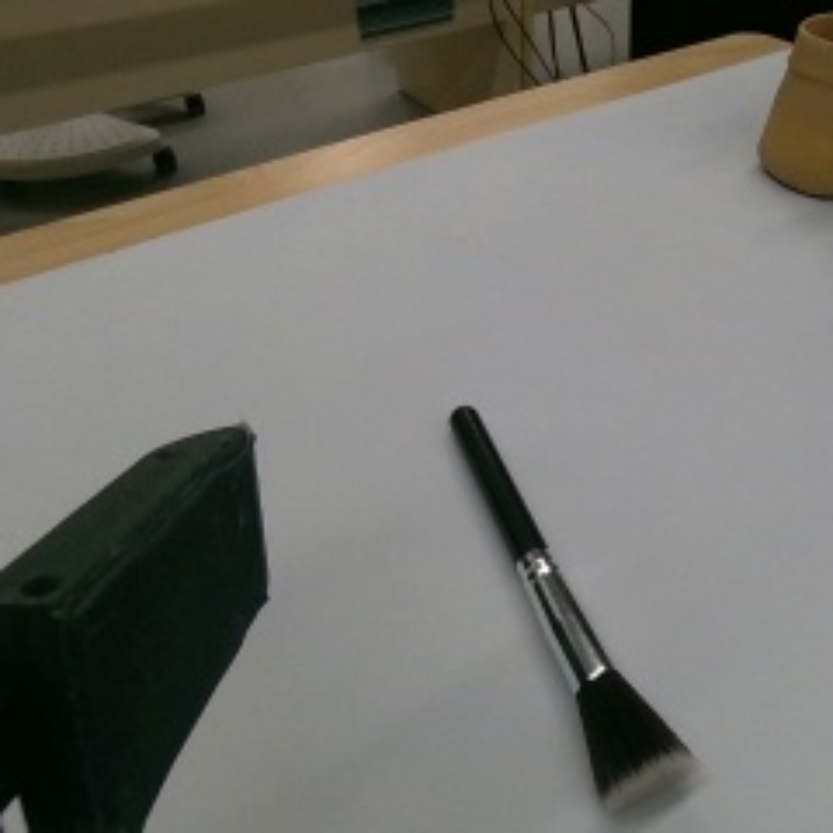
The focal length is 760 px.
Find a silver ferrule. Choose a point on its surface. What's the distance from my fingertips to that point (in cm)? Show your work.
Where the fingertips would meet: at (575, 465), depth ≈ 11.4 cm
Silver ferrule: at (584, 664), depth ≈ 21.0 cm
Ahead = object depth − fingertip depth = 21.0 − 11.4 = 9.6 cm
Right of the fingertips ≈ 1.1 cm
Down from the fingertips ≈ 6.2 cm
Distance = √(ahead² + right² + down²) = √(9.6² + 1.1² + 6.2²) = 11.5 cm
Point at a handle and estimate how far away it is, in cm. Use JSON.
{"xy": [491, 477], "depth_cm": 25.9}
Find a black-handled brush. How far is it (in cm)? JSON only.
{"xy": [640, 754], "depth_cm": 19.0}
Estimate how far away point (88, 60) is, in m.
1.221
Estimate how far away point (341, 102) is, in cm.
208.9
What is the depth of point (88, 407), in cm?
30.0
